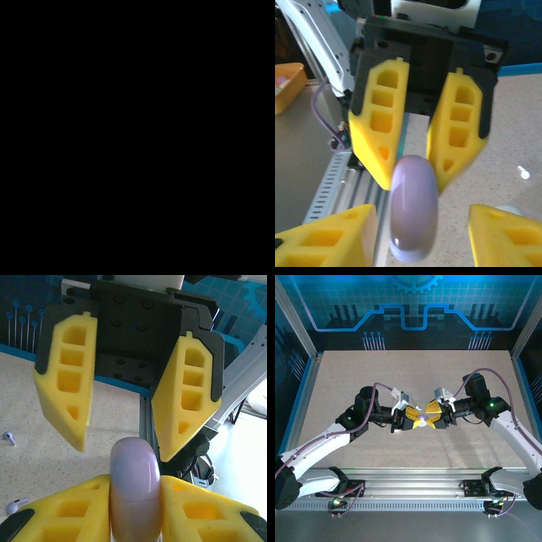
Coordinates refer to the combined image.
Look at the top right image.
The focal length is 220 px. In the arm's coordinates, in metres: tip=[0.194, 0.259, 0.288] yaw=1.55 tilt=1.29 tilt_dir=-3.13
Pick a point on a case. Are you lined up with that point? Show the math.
Case: at (413, 213)
Where the gripper would land if it went straight down: (422, 215)
Error right in the image ≈ -0.002 m
Error up in the image ≈ -0.004 m
Image right, in the arm's axes = (cos(yaw), sin(yaw)) = (cos(1.55), sin(1.55)) = (0.021, 1.000)
Image up, in the arm's axes = (-sin(yaw), cos(yaw)) = (-1.000, 0.021)
Move = error right * image right + error up * image up = -0.002 * (0.021, 1.000) + (-0.004) * (-1.000, 0.021) = (0.004, -0.002) m
Goal = tip + move = (0.194, 0.259) + (0.004, -0.002) = (0.198, 0.257) m
Distance to move = sqrt(0.004^2 + (-0.002)^2) = 0.004 m
Lined up (within 0.02 m)? 0.004 < 0.02, so yes
